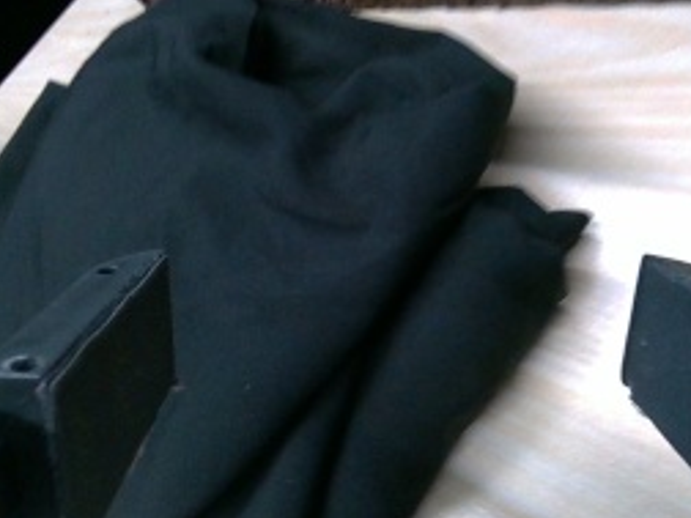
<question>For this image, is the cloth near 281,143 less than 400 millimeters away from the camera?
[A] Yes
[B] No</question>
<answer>[A]</answer>
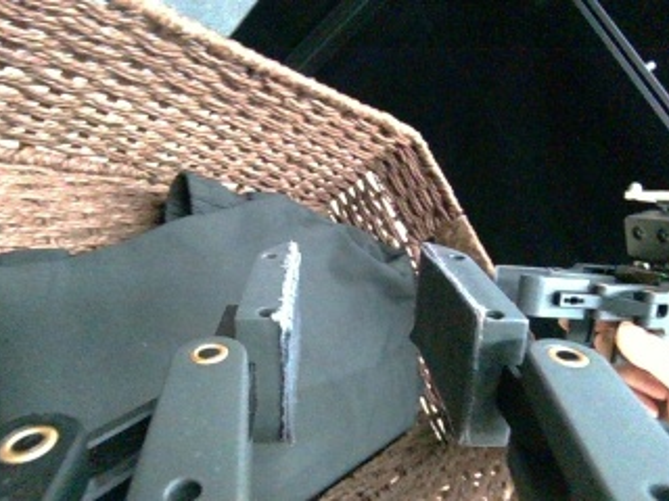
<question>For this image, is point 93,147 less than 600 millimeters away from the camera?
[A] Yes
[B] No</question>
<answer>[A]</answer>
